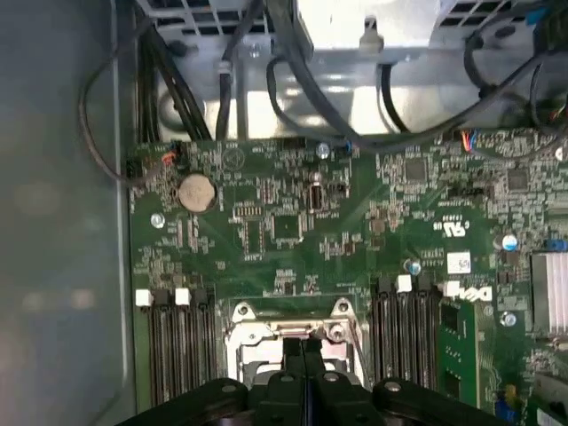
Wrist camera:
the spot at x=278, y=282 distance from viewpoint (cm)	19.7
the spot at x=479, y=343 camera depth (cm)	19.6
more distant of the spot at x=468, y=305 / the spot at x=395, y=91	spot at x=395, y=91
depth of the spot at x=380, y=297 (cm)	19.1
